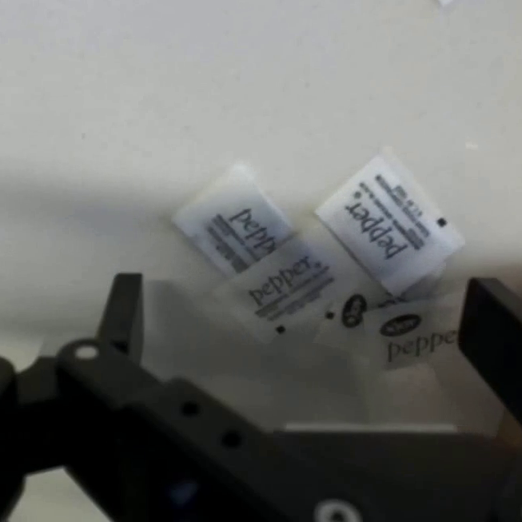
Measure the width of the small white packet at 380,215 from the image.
26 mm
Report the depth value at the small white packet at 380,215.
164 mm
